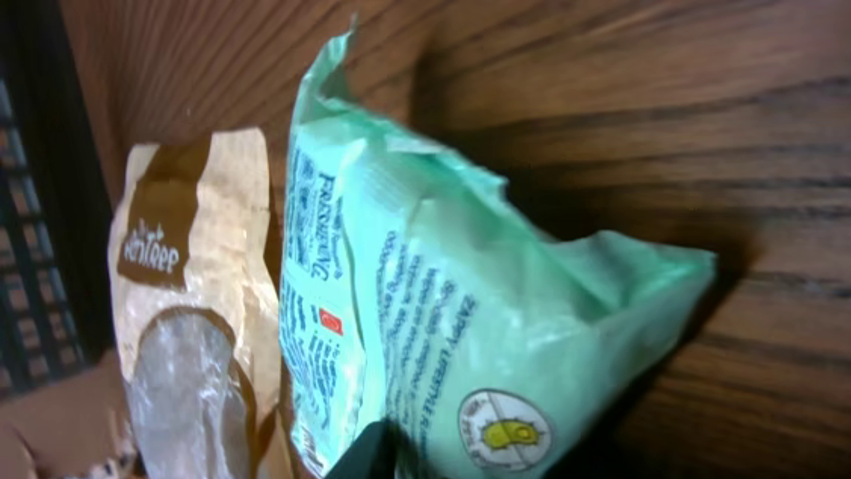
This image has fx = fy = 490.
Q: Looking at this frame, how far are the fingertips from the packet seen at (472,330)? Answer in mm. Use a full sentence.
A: Measured at the fingertips, my distance to the packet seen at (472,330) is 40 mm.
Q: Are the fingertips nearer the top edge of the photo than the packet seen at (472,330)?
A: No.
